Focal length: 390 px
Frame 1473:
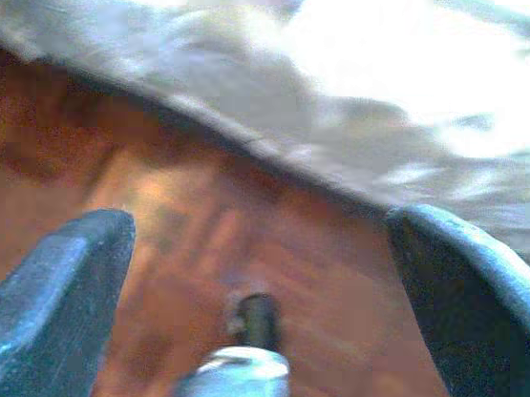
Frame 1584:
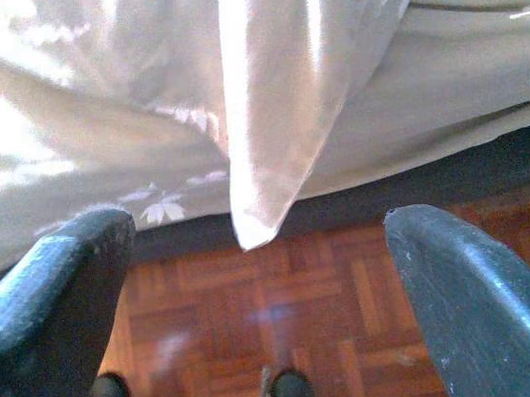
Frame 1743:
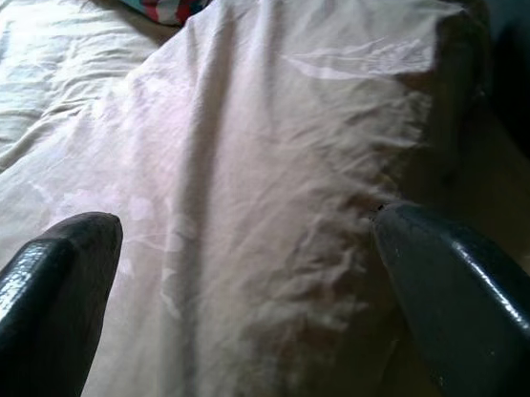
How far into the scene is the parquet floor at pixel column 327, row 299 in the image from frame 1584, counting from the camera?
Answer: ~69.4 cm
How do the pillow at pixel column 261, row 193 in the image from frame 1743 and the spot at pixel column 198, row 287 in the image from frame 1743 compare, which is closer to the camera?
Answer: the spot at pixel column 198, row 287 in the image from frame 1743
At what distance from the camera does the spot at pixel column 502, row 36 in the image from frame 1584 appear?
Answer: ~30.0 cm
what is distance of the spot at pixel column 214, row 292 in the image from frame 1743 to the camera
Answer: ~21.4 cm
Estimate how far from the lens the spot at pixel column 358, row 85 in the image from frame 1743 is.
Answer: ~32.2 cm
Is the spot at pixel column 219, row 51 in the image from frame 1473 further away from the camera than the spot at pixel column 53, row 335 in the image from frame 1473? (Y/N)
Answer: Y
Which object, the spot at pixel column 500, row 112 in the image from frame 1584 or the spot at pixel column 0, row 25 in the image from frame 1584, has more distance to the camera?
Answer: the spot at pixel column 500, row 112 in the image from frame 1584
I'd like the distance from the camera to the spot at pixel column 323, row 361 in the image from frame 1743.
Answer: ~20.6 cm
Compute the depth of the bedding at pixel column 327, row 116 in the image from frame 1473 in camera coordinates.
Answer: ~33.0 cm
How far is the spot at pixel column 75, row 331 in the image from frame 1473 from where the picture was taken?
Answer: ~6.7 cm
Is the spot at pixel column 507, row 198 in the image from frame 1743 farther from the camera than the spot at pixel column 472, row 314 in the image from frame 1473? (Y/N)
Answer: Y
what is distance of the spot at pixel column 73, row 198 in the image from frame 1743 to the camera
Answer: ~29.4 cm
